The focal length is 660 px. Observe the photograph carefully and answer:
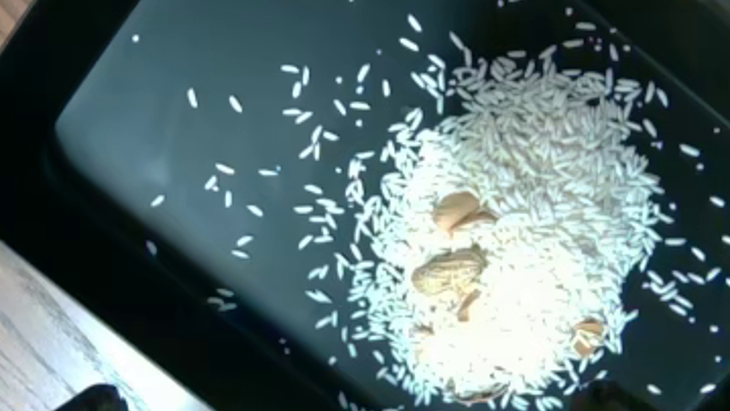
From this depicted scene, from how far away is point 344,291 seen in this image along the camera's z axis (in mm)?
243

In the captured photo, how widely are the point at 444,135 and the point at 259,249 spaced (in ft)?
0.257

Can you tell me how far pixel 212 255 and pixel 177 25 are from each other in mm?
84

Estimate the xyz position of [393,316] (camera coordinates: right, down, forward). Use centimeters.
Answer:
(1.0, 4.0, 24.2)

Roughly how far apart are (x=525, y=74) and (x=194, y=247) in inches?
5.26

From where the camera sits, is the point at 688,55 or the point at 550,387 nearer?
the point at 688,55

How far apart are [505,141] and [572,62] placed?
1.37 inches

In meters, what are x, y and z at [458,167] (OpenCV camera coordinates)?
(0.032, -0.013, 0.230)

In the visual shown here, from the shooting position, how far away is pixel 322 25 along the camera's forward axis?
0.227 metres

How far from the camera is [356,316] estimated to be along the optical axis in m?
0.244

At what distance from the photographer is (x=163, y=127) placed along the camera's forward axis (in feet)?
0.775

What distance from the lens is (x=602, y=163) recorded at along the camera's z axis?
228mm

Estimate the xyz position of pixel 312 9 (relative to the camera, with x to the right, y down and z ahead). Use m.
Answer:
(-0.018, -0.068, 0.226)

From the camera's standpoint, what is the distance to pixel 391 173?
0.233m

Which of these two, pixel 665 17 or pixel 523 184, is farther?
pixel 523 184

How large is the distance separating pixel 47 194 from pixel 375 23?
0.134 meters

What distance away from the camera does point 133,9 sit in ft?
0.752

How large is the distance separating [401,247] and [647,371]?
100mm

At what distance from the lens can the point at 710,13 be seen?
0.616ft

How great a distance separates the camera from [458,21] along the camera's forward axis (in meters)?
0.224
